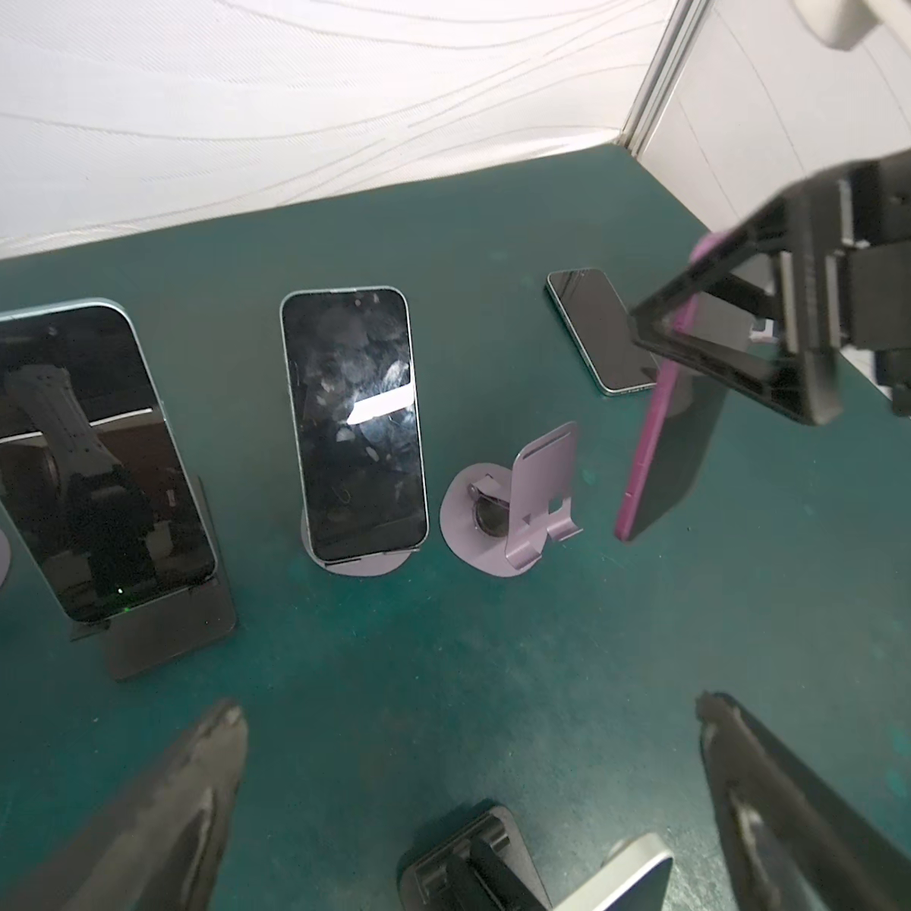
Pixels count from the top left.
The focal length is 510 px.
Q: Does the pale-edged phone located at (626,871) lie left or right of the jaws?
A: right
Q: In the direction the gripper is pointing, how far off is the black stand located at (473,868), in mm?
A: approximately 75 millimeters
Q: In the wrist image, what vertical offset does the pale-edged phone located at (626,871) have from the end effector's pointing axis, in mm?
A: down: 84 millimeters
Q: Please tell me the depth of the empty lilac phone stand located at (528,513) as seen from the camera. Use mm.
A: approximately 331 millimeters
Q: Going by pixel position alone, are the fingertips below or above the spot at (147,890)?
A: above
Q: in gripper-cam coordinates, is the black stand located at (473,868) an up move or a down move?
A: down
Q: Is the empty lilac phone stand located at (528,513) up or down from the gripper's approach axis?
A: down
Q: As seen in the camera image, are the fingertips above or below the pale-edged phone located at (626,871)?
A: above
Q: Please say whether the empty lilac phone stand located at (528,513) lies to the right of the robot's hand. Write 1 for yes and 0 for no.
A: 1
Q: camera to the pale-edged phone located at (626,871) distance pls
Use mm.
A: approximately 148 millimeters
